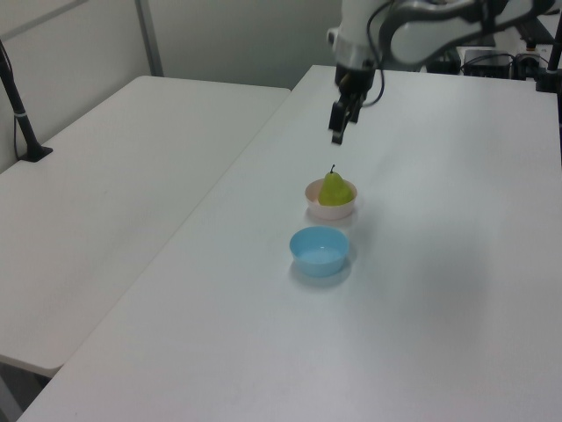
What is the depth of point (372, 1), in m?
0.88
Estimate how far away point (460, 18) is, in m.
0.80
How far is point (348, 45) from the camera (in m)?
0.95
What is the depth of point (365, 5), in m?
0.89
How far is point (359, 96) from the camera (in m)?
1.06
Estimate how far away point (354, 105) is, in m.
1.04
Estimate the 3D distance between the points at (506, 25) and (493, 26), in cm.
1.8
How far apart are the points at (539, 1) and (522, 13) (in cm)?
2.7
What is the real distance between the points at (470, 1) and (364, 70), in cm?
24.0
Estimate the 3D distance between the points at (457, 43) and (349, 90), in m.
0.23
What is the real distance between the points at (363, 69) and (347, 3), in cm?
13.2
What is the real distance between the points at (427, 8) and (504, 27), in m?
0.12
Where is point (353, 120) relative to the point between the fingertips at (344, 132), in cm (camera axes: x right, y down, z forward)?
2.2, -2.8, 2.5
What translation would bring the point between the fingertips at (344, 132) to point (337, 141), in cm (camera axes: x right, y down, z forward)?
-2.0, 2.5, -4.9
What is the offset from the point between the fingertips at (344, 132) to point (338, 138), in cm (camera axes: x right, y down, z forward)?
-1.9, 2.0, -5.4
